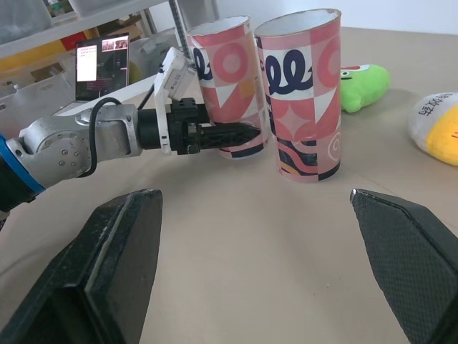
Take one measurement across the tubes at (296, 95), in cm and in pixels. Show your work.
Actual size ~ 6.3 cm
Edge pixels: (266, 95), (339, 95)
Size in pixels = 339 - 266 = 73 px
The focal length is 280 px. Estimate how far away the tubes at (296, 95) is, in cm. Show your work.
Distance = focal length * actual size / size in pixels = 280 * 6.3 / 73 = 24.2 cm
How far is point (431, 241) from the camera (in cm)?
6.4
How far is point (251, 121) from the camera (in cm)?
32.6
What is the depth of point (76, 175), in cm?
30.7
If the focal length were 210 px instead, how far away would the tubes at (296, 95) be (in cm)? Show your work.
Distance = focal length * actual size / size in pixels = 210 * 6.3 / 73 = 18.1 cm
